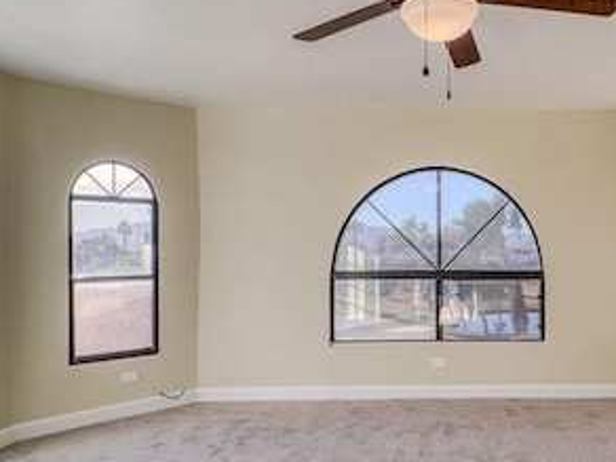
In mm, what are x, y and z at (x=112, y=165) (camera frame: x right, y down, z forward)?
(-1506, -525, 4975)

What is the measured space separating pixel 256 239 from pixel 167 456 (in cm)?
200

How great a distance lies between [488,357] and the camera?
4.68 m

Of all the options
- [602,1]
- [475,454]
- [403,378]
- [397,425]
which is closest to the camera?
[602,1]

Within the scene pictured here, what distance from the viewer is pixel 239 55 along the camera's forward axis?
376cm

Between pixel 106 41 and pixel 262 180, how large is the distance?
181 centimetres

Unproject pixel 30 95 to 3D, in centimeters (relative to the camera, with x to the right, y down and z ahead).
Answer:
(-197, -100, 470)

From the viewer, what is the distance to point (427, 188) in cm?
490

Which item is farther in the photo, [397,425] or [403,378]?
[403,378]

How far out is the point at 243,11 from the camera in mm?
3053

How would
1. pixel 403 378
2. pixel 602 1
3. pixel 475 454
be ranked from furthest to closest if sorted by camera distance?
pixel 403 378 → pixel 475 454 → pixel 602 1

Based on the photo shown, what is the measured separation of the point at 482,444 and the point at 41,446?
10.3ft

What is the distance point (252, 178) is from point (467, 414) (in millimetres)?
2860

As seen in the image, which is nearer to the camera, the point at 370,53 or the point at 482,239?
the point at 370,53

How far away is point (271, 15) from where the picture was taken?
3.06 metres

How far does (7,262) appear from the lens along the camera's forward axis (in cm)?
456

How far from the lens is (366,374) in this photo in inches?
193

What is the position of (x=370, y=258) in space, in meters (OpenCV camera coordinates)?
(0.64, 0.26, 5.00)

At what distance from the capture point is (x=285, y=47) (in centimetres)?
352

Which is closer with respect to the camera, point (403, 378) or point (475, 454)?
point (475, 454)

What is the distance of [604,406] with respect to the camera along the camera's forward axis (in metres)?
4.13

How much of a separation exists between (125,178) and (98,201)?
0.29m

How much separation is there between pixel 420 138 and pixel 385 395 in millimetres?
2413
